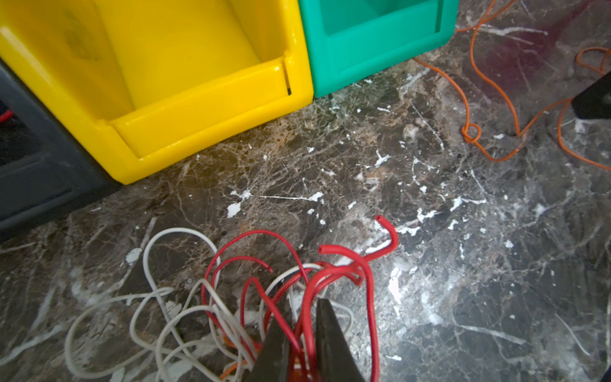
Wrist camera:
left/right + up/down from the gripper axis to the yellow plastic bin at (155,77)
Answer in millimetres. left: 110 mm and up: 86 mm
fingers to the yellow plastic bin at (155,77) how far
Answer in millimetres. 182 mm
